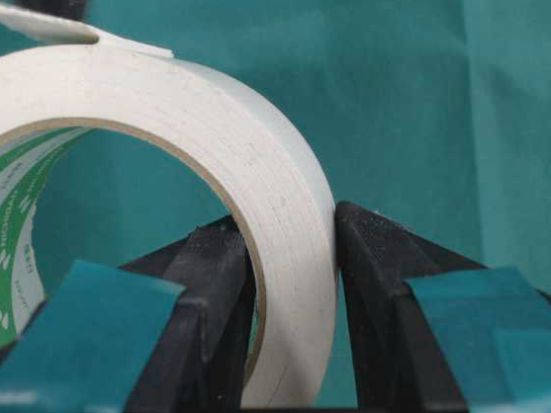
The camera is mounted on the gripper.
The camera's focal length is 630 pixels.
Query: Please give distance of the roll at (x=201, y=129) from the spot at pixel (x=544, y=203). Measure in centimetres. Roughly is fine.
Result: About 20 cm
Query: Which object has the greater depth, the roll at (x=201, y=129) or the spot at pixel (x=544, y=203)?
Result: The spot at pixel (x=544, y=203)
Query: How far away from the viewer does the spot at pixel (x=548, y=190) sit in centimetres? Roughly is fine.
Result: About 27 cm
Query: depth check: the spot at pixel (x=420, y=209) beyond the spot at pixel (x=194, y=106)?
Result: Yes
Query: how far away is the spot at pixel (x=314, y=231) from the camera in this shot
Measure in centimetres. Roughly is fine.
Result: About 12 cm
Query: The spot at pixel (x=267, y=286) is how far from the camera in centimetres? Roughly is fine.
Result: About 13 cm
